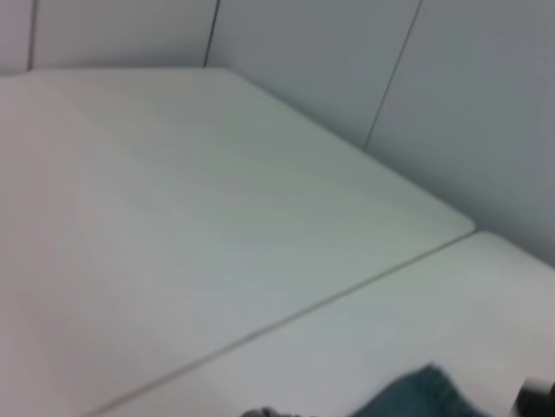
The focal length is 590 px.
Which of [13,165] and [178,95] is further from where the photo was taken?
[178,95]

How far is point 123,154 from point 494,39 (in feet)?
1.74

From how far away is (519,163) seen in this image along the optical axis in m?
0.84

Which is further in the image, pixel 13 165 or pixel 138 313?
pixel 13 165

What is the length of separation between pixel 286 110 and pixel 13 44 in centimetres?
44.5

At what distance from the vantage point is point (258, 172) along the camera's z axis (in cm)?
80.3

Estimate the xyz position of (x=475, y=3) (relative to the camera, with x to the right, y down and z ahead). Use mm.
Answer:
(278, -288, 836)

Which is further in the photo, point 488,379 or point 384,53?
point 384,53

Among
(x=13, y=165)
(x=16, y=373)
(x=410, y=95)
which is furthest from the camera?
(x=410, y=95)

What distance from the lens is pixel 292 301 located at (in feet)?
1.90

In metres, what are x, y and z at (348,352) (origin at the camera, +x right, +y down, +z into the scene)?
(0.065, 0.132, 0.538)

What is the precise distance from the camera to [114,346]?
0.47 m

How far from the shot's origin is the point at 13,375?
1.375 feet

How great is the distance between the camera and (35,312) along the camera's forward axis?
47.5cm

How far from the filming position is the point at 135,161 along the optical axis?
28.91 inches

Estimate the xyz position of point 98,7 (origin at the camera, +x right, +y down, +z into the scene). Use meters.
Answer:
(-0.275, -0.310, 0.917)

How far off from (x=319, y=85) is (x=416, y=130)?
0.651 feet

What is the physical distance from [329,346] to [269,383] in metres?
0.08

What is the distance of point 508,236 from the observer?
0.88m

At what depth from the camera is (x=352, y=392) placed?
1.629 feet

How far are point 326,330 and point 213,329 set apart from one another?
0.11 metres

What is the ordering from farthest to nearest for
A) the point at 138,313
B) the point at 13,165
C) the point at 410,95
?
the point at 410,95 → the point at 13,165 → the point at 138,313

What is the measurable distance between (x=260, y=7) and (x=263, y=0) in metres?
0.01
